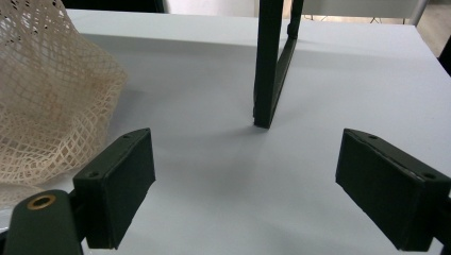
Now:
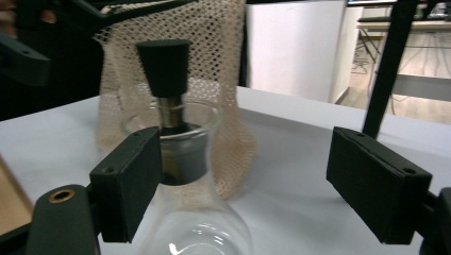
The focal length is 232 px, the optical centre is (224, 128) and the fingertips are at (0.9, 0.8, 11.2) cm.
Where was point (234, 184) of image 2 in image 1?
[90, 140]
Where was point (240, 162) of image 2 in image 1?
[100, 103]
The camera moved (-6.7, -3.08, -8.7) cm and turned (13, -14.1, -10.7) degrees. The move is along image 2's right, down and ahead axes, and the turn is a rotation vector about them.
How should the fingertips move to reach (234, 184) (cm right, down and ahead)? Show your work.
Same point in image 1: (90, 140)
Lens distortion: small
Without the rotation = (90, 140) rotated by (-13, 14.1, 10.7) degrees = (151, 172)
Shift in x = 151 − 234 = -83 px
Pixels from centre = 151 − 224 = -73 px
Depth = (focal length × move right − pixels from centre × move ahead) ÷ shift = (232 × (-6.7) − (-73) × (-8.7)) ÷ (-83) = (-1554.4 − 635.1) ÷ (-83) = -2189.5 ÷ (-83) = 26.4 cm
Right of the camera = (x − centre x) × depth ÷ focal length = (234 − 224) × 26.4 ÷ 232 = 1.1 cm
Down from the camera = (y − centre y) × depth ÷ focal length = (184 − 128) × 26.4 ÷ 232 = 6.4 cm
Offset = (right, down, depth) − fingertips = (1.1, 6.4, 26.4) − (0.9, 0.8, 11.2) = (0.2, 5.6, 15.2) cm
Between the fingers? no
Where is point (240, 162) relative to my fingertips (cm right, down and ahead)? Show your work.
Same point in image 1: (100, 103)
Lens distortion: small
Without the rotation = (100, 103) rotated by (-13, 14.1, 10.7) degrees = (168, 140)
Shift in x = 168 − 240 = -72 px
Pixels from centre = 168 − 224 = -56 px
Depth = (focal length × move right − pixels from centre × move ahead) ÷ shift = (232 × (-6.7) − (-56) × (-8.7)) ÷ (-72) = (-1554.4 − 487.2) ÷ (-72) = -2041.6 ÷ (-72) = 28.4 cm
Right of the camera = (x − centre x) × depth ÷ focal length = (240 − 224) × 28.4 ÷ 232 = 2.0 cm
Down from the camera = (y − centre y) × depth ÷ focal length = (162 − 128) × 28.4 ÷ 232 = 4.2 cm
Offset = (right, down, depth) − fingertips = (2.0, 4.2, 28.4) − (0.9, 0.8, 11.2) = (1.1, 3.4, 17.2) cm
Between the fingers? no
